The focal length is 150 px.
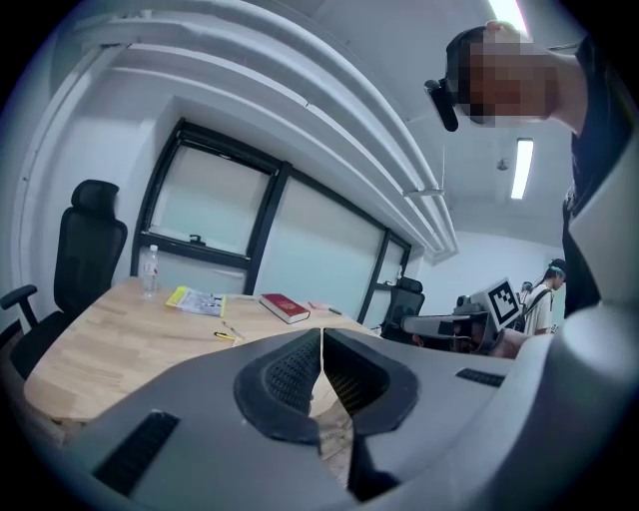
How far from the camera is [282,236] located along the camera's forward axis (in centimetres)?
134.5

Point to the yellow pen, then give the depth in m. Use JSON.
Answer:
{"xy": [227, 336], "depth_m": 0.479}

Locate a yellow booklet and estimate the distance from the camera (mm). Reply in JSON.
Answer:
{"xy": [197, 300], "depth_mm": 596}

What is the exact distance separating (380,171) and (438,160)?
48.29 inches

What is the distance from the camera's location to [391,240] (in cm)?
230.4

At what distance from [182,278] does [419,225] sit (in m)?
2.952

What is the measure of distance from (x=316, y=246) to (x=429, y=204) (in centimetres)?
146.5

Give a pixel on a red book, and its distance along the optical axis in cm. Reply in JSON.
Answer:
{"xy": [285, 308], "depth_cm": 80.3}

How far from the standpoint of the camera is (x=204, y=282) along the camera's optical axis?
3.386ft

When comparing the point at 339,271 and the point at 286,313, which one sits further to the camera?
the point at 339,271

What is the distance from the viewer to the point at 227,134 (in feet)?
2.807

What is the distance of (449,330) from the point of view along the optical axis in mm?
163

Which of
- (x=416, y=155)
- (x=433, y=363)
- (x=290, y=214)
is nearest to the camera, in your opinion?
(x=433, y=363)

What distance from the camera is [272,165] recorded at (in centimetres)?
111.9

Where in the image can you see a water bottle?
(148, 272)

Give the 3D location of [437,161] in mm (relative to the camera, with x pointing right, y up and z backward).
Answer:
(1649, 1314, -1580)

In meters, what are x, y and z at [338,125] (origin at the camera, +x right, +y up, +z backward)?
(0.131, 0.878, -0.828)

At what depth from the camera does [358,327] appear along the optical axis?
923 millimetres

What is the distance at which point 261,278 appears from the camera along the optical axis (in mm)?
1286

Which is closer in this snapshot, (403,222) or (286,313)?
(286,313)

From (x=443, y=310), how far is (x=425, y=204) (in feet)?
8.500
